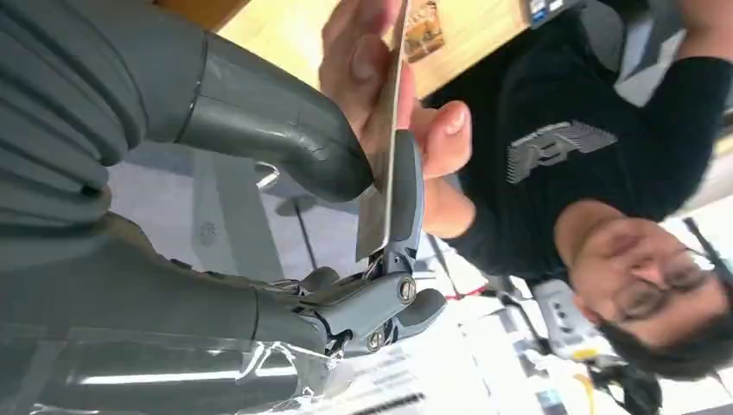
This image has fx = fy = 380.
Under 4 meters from the camera, the point at (559, 339)?
Yes.
